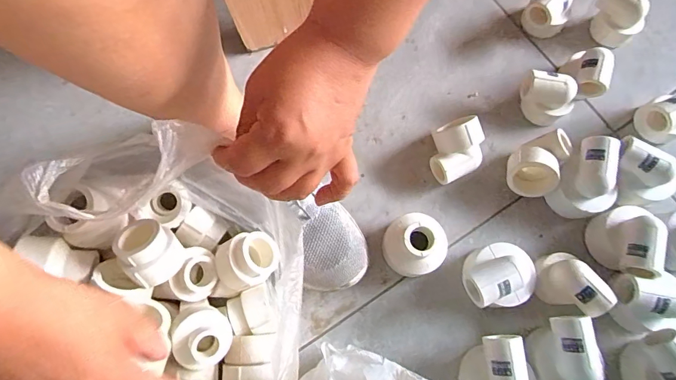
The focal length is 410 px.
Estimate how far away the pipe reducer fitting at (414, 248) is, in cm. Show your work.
Opposite edges: (381, 244), (448, 244)
True span ~ 6.8 cm
Span in the image = 448 - 381 = 67 px
Distance = focal length * true span / span in the image = 410 * 6.8 / 67 = 41.6 cm
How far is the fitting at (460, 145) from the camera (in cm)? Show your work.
Opposite edges: (455, 119), (455, 180)
True span ~ 6.7 cm
Span in the image = 180 - 119 = 61 px
Distance = focal length * true span / span in the image = 410 * 6.7 / 61 = 45.0 cm
